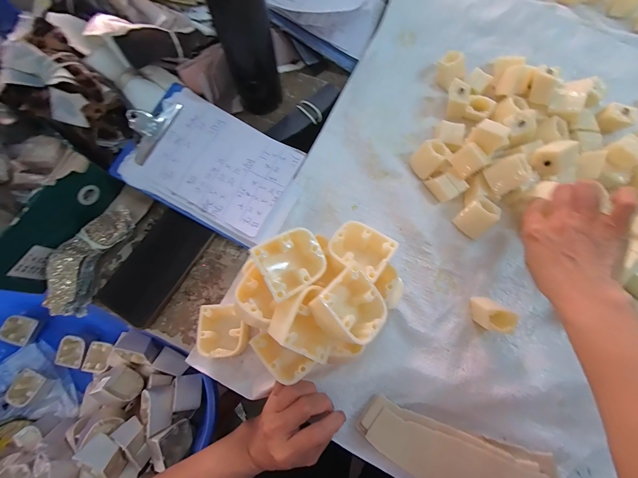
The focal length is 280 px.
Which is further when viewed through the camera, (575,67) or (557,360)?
(575,67)

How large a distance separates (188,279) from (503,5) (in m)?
0.639

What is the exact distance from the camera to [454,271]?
0.356 metres

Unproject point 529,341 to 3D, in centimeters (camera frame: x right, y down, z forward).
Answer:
(24.9, 12.1, 33.2)

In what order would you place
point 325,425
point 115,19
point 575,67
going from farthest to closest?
point 575,67 > point 115,19 > point 325,425

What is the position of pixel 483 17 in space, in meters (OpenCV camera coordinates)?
(0.266, -0.357, 0.453)

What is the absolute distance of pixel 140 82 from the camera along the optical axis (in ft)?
1.170

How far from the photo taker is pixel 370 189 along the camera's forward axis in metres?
0.388

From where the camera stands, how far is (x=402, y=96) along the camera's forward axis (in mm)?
424

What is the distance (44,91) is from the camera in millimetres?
299

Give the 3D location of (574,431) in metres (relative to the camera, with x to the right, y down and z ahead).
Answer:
(0.273, 0.206, 0.300)

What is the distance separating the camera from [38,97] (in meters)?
0.300

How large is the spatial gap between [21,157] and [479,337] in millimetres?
560

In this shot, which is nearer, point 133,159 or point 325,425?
point 325,425

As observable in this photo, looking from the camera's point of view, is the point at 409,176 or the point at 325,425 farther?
the point at 409,176

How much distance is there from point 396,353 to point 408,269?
10.3 centimetres

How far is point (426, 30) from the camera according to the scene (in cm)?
45.4

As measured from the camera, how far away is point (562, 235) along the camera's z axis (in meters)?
0.275

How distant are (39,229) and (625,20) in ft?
3.011

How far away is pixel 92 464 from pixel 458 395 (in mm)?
500

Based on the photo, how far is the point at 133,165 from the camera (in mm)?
349

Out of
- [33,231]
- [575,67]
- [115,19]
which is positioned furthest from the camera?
[575,67]

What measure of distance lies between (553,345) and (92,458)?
62.5cm
